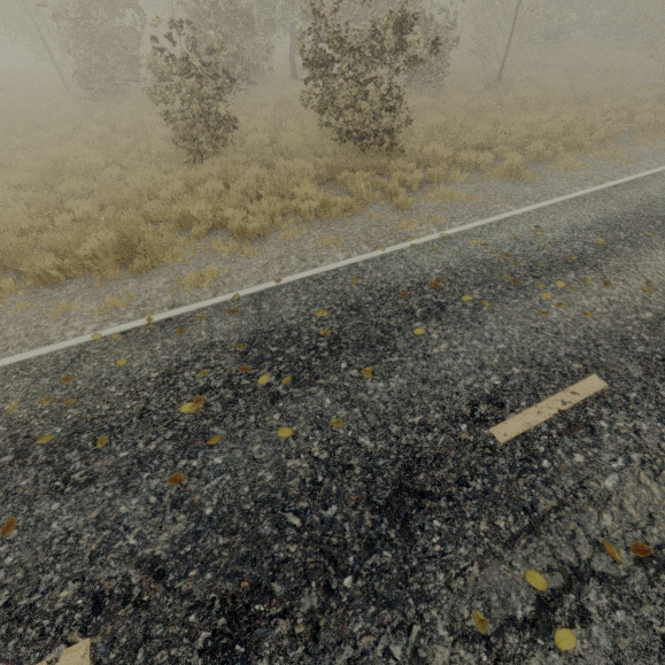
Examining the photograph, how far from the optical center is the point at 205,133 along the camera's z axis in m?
9.41

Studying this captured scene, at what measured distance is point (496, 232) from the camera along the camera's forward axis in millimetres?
6517

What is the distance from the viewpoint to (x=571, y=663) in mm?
2309

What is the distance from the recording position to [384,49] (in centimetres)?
785

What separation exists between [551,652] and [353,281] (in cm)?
442

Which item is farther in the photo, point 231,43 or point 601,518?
point 231,43

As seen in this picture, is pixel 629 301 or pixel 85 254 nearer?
pixel 629 301

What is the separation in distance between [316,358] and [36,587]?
299 cm

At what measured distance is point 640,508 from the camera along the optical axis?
116 inches

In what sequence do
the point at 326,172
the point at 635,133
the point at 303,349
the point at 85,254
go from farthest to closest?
the point at 635,133, the point at 326,172, the point at 85,254, the point at 303,349

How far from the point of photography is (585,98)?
13795 millimetres

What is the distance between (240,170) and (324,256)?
4.05 metres

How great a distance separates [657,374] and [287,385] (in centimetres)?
404

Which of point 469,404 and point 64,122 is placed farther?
point 64,122

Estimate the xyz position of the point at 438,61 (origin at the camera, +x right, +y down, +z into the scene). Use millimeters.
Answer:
(4468, -11385, 15226)

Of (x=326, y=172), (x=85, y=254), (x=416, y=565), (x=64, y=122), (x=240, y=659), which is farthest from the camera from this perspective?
(x=64, y=122)

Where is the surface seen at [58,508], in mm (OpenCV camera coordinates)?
(-2337, 1501, 3226)

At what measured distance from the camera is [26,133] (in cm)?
1281

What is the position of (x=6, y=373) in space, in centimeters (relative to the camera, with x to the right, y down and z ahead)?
(-392, 50, 456)

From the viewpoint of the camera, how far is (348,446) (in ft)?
11.4

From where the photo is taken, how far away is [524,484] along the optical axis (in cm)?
313

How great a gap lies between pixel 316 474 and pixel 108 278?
515 cm

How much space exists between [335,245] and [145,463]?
465 cm
